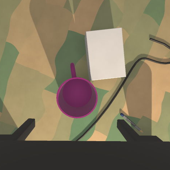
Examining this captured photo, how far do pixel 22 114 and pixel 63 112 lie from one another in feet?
0.539

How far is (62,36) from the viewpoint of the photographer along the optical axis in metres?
0.369

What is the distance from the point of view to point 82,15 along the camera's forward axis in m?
0.368

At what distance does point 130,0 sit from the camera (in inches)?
14.67

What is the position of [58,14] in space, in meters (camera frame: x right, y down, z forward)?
(-0.074, -0.194, 0.364)

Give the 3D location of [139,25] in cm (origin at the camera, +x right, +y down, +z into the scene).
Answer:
(15.3, -16.7, 37.8)

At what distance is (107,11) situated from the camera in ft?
1.217

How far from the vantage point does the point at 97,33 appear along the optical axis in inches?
12.43

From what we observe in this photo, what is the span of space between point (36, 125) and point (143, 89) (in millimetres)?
327

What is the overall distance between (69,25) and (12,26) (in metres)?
0.158

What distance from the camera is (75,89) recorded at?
0.376 meters

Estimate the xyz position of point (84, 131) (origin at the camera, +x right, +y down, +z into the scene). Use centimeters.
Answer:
(-0.1, 13.7, 38.9)

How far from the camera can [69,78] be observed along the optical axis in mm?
377

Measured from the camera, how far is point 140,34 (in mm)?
380

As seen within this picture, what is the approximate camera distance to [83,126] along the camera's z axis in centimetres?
38.8

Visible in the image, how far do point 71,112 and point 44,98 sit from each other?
0.108m
